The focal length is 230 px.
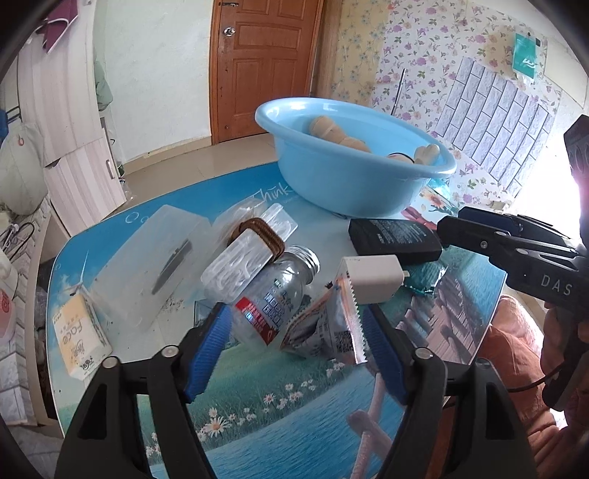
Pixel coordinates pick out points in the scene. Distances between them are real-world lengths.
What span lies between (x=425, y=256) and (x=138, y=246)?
0.846 feet

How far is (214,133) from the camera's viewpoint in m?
1.451

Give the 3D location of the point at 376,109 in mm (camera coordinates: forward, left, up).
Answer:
(1333, -578, 987)

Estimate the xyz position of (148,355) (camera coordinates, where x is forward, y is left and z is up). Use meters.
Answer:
(0.127, 0.109, -0.080)

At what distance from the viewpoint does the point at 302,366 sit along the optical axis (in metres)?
0.139

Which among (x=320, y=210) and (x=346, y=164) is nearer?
(x=346, y=164)

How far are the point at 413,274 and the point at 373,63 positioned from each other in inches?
66.21

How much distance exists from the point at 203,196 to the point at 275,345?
0.641 ft

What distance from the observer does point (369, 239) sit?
191 mm

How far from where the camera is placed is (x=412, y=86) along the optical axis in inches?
40.28

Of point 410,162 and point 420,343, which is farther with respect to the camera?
point 410,162

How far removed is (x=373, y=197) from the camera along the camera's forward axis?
0.681 ft

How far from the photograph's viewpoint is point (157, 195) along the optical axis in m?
1.065

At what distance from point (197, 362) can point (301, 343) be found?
78 mm

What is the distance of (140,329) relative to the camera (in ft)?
0.454

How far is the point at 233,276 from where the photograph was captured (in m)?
0.133

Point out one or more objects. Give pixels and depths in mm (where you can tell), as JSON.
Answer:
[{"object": "red label", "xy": [257, 319], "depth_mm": 128}, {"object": "black box", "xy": [394, 235], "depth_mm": 198}, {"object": "brown band", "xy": [268, 234]}, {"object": "light blue basin", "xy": [353, 177], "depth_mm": 188}, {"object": "clear plastic case", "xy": [154, 258]}, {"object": "torn silver packet", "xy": [327, 327], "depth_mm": 123}]

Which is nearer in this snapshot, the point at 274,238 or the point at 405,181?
the point at 274,238
